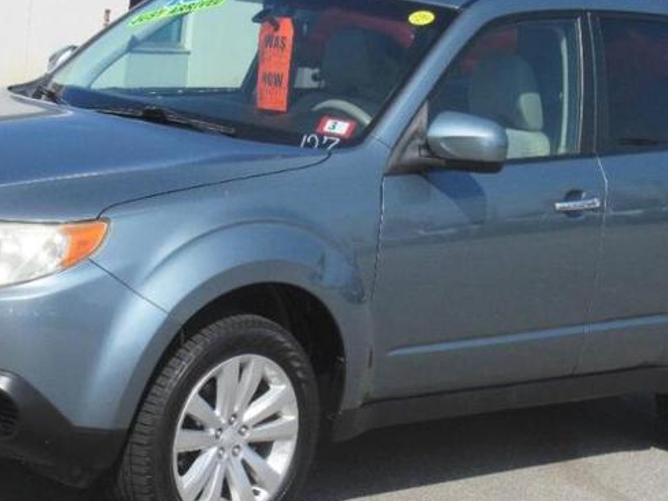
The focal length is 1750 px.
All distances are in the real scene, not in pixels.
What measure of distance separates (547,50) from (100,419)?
95.1 inches

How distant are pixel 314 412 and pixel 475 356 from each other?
2.60 ft

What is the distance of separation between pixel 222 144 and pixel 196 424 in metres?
0.93

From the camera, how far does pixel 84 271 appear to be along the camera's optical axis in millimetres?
4846

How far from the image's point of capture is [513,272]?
6.08 metres

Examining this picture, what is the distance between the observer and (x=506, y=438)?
7.31m

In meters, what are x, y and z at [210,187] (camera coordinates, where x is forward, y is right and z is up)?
(5.21, -0.37, 0.19)

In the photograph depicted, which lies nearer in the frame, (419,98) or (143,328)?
(143,328)

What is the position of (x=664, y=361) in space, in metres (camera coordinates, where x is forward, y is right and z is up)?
(6.90, 1.29, -0.44)

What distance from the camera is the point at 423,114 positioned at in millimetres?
5821

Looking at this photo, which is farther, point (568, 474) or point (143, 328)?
point (568, 474)

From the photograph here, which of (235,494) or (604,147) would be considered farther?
(604,147)

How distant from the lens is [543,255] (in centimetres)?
617

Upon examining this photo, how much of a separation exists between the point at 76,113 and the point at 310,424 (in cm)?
136

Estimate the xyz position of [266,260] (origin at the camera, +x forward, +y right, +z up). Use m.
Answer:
(5.23, -0.20, -0.03)

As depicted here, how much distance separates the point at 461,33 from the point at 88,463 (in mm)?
2055

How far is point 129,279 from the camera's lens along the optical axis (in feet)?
16.1

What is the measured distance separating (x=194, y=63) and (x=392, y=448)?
1.73m

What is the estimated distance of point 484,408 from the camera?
6.24 m

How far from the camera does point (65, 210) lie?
490cm

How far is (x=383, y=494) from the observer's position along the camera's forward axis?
6251 mm
